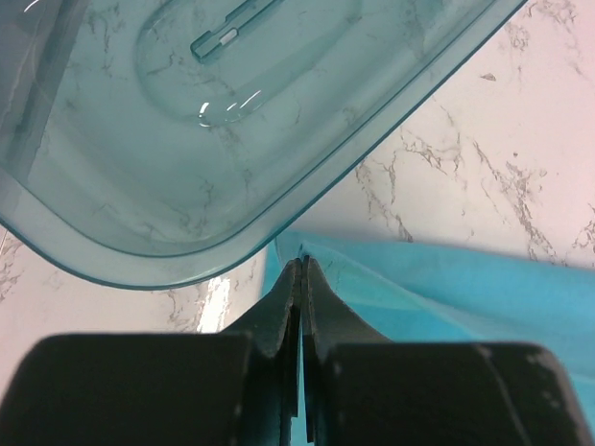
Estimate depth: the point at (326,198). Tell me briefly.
The point at (326,198) lies at roughly 25.9 cm from the camera.
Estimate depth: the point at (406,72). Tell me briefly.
The point at (406,72) lies at roughly 27.3 cm from the camera.
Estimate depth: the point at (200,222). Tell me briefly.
The point at (200,222) lies at roughly 24.8 cm from the camera.
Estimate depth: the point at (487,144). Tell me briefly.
The point at (487,144) lies at roughly 27.4 cm from the camera.
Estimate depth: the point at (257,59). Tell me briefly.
The point at (257,59) lies at roughly 26.4 cm from the camera.
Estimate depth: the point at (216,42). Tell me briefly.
The point at (216,42) lies at roughly 26.0 cm from the camera.
